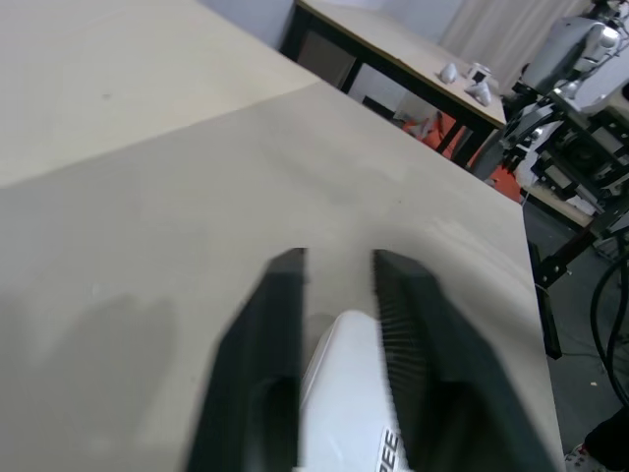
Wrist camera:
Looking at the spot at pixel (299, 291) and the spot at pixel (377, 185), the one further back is the spot at pixel (377, 185).
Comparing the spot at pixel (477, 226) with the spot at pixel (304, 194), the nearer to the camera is the spot at pixel (304, 194).
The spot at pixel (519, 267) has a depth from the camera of 445 mm.
